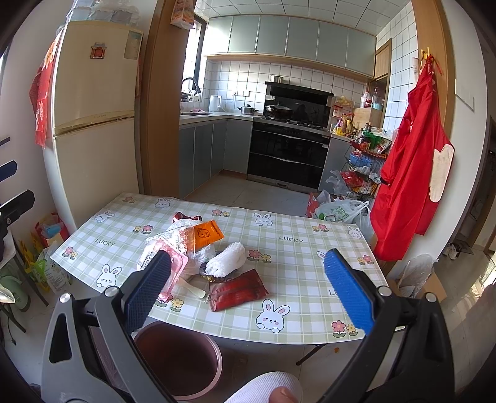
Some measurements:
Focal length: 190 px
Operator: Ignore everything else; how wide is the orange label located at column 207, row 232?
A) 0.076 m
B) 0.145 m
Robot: A
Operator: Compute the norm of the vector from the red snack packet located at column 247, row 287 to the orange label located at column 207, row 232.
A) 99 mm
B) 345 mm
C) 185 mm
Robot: C
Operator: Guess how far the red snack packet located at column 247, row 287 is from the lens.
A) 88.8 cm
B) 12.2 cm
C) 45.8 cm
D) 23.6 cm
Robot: C
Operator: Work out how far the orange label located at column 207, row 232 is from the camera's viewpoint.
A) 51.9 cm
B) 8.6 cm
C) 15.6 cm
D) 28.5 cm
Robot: A
